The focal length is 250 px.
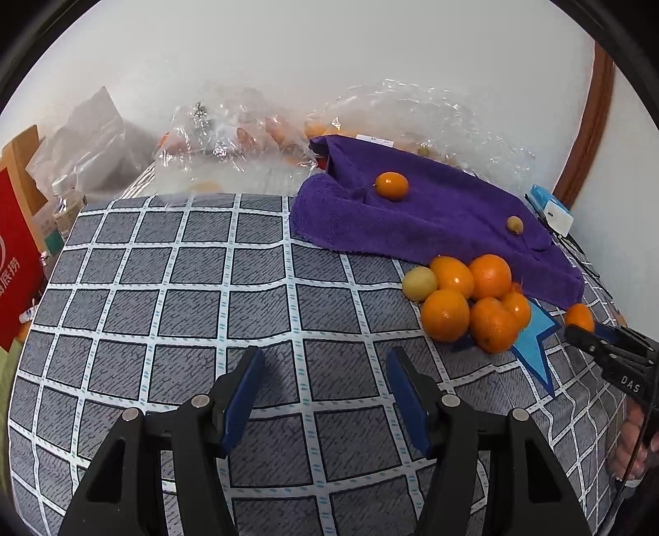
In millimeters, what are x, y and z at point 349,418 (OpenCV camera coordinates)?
(11, 63, 108)

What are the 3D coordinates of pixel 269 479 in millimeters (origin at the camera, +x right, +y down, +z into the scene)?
(-24, 82, 82)

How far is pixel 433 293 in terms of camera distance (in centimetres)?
14.8

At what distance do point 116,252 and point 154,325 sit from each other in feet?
0.266

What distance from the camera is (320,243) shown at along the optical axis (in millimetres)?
184

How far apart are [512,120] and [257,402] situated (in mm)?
673

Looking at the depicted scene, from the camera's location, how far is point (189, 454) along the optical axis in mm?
49

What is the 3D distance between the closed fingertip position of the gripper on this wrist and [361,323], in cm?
3.1

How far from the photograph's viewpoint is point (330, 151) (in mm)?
235

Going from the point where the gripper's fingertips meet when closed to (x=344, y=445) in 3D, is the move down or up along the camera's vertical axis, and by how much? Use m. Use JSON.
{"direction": "down", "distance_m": 0.037}

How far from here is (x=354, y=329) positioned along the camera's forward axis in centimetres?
14.6

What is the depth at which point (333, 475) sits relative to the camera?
0.087 m

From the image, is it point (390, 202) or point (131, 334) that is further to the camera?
point (390, 202)

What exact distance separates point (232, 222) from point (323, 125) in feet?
0.824

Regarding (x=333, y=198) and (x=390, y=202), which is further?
(x=390, y=202)

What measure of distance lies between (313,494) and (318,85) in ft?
1.657

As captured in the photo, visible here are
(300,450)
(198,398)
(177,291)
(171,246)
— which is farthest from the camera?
(171,246)

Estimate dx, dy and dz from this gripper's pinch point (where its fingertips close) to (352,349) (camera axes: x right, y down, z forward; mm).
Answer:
(15, 0, 5)

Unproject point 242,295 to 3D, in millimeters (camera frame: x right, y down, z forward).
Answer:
(-50, 6, 147)

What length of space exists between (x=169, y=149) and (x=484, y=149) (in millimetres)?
504

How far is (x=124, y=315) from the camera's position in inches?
4.65

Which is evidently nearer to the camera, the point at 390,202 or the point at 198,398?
the point at 198,398

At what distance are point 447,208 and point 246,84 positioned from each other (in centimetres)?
38.6

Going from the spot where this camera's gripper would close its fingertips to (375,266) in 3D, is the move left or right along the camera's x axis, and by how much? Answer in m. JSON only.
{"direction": "right", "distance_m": 0.037}

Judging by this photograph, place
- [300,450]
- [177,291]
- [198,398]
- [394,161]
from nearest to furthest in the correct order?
[198,398]
[300,450]
[177,291]
[394,161]

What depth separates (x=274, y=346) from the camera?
5.02 inches

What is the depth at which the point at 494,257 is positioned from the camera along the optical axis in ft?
0.538
